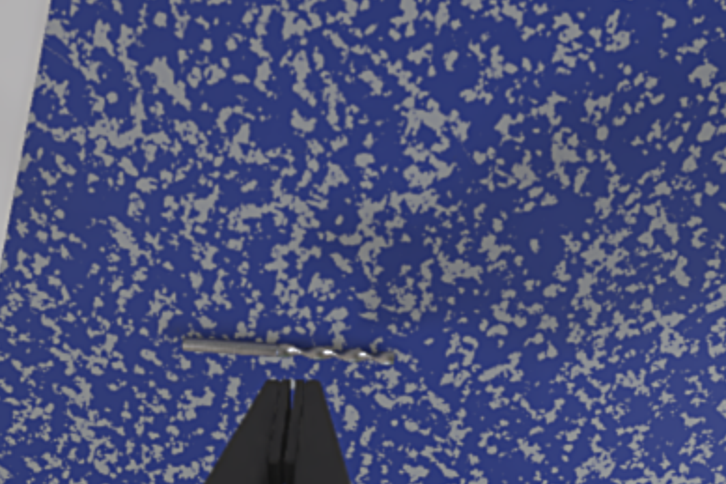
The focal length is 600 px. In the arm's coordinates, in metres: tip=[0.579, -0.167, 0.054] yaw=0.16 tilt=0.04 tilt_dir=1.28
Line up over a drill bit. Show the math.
Drill bit: pixel (280, 350)
Where the gripper would land: (300, 338)
Error right in the picture ~ -0.006 m
Error up in the picture ~ -0.002 m
Picture right, in the arm's axes = (cos(yaw), sin(yaw)) = (cos(0.16), sin(0.16)) = (0.987, 0.159)
Picture up, in the arm's axes = (-sin(yaw), cos(yaw)) = (-0.159, 0.987)
Move = error right * picture right + error up * picture up = -0.006 * (0.987, 0.159) + (-0.002) * (-0.159, 0.987) = (-0.006, -0.003) m
Target = tip + move = (0.579, -0.167) + (-0.006, -0.003) = (0.573, -0.170) m
Distance to move = sqrt((-0.006)**2 + (-0.003)**2) = 0.007 m
Lined up already (within 0.02 m)? 0.007 < 0.02, so yes
